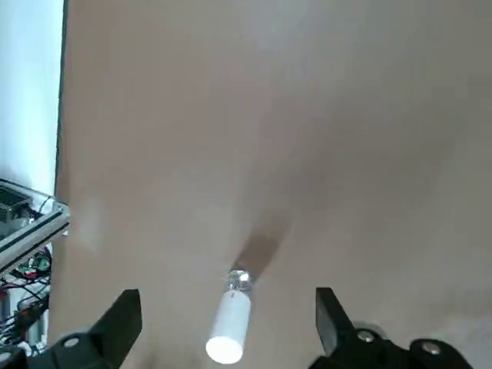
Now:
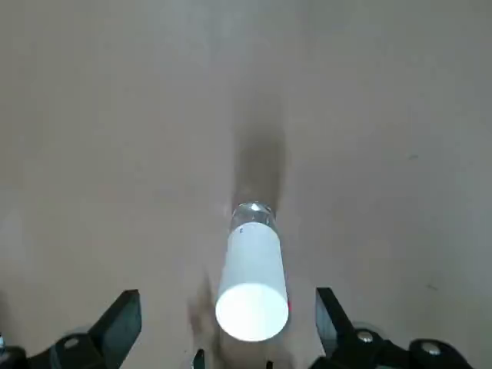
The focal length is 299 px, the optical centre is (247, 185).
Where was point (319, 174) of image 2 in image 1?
[288, 272]
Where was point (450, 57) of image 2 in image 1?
[387, 246]
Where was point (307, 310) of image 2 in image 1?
[248, 339]
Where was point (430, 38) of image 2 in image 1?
[381, 233]
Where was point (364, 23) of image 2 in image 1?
[348, 210]
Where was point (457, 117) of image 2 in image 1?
[378, 277]
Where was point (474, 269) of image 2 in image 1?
hidden
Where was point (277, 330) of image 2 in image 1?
[230, 363]
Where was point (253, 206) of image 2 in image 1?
[242, 276]
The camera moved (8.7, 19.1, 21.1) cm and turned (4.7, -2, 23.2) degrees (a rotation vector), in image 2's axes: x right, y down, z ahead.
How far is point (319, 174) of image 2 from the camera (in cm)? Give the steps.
Same point in image 1: (288, 272)
Lens distortion: small
With the camera's turn undone = (288, 272) rotated by (-4.7, 2, -23.2) degrees = (337, 273)
Parallax in y = 273 - 174 = 99 px
Pixels from centre = 273 - 185 = 88 px
Depth = (focal length · move down - pixels from centre · move ahead) / parallax = (299 · 19.1 - 88 · 21.1) / 99 = (5710.9 - 1856.8) / 99 = 3854.1 / 99 = 38.9 cm
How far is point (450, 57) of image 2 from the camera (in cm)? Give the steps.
Same point in image 1: (387, 246)
Lens distortion: small
With the camera's turn undone = (387, 246) rotated by (-4.7, 2, -23.2) degrees = (420, 208)
Parallax in y = 208 - 57 = 151 px
Pixels from centre = 208 - 185 = 23 px
Depth = (focal length · move down - pixels from centre · move ahead) / parallax = (299 · 19.1 - 23 · 21.1) / 151 = (5710.9 - 485.3) / 151 = 5225.6 / 151 = 34.6 cm
